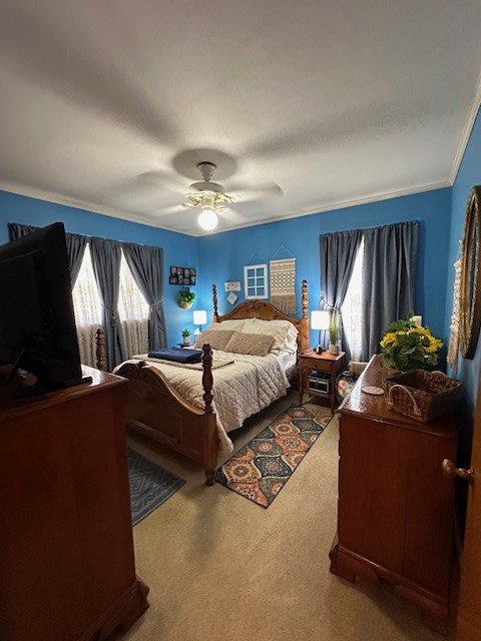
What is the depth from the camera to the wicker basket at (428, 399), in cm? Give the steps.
Edge pixels: (384, 389), (462, 389)
Real size parallel to the image plane ≈ 35.1 cm
Apparent size = 462 - 384 = 78 px
Focal length ≈ 270 px
Depth = focal length × real size / apparent size = 270 × 35.1 / 78 = 121.5 cm
